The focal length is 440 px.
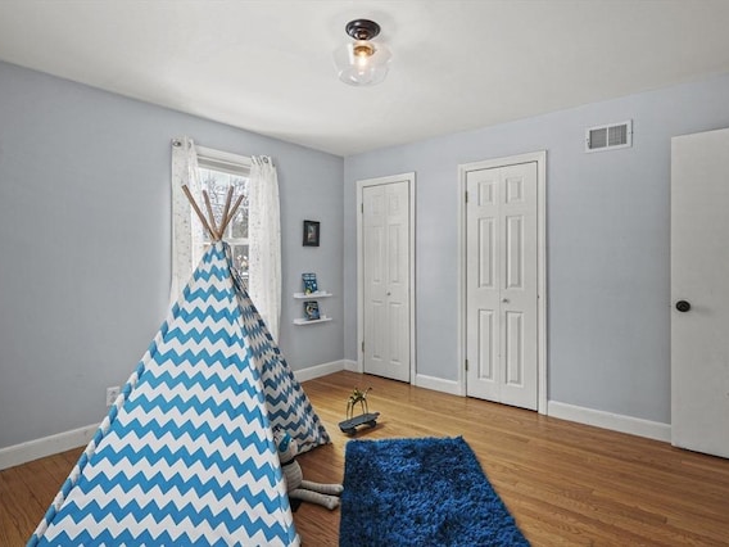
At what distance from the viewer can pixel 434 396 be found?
4046mm

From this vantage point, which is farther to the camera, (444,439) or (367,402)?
(367,402)

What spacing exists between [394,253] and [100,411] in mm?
2829

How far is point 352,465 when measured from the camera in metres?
2.65

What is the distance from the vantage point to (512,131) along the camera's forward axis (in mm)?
3708

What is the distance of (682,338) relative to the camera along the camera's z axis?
9.24 feet

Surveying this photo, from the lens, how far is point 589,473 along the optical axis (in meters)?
2.54

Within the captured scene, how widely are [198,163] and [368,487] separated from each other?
279cm

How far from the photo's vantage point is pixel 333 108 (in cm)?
344

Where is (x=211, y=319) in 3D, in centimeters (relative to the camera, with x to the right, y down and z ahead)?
(-77, 23, 224)

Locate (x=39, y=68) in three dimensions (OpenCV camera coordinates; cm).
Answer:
(-200, -126, 277)

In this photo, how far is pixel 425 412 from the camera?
3.59 metres

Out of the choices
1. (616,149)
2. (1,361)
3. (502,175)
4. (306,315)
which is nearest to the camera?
(1,361)

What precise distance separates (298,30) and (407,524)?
98.3 inches

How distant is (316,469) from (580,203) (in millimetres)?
2675

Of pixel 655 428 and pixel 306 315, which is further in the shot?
pixel 306 315

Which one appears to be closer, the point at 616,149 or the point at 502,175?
the point at 616,149

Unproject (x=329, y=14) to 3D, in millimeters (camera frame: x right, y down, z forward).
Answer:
(-171, -1260, 2162)

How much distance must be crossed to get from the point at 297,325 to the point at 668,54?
3.61 meters

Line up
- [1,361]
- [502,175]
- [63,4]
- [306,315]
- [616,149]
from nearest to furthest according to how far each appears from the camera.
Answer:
[63,4] < [1,361] < [616,149] < [502,175] < [306,315]

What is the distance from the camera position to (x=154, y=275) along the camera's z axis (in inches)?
132

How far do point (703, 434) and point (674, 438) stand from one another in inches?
6.7

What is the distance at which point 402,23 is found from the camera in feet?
7.30
